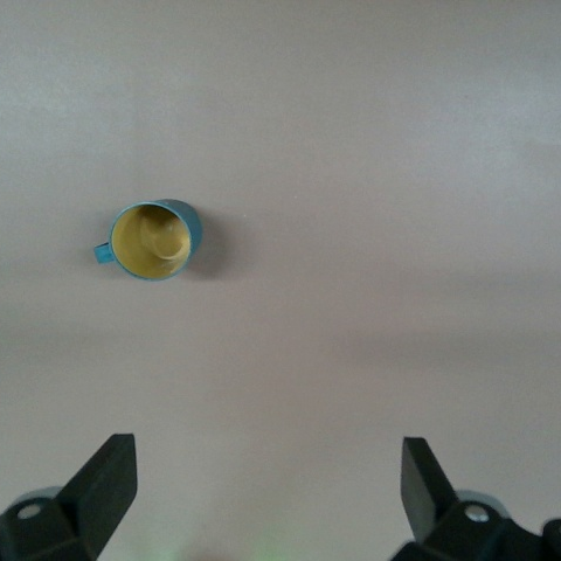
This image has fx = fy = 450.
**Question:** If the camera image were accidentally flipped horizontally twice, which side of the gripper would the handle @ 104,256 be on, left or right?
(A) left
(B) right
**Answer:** (A) left

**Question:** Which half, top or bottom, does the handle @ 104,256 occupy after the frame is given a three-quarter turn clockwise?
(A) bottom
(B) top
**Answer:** (A) bottom

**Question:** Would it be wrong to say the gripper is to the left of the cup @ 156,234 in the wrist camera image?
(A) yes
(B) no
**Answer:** (A) yes

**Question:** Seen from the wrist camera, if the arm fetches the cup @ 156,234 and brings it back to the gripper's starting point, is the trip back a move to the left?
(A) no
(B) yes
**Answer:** (A) no

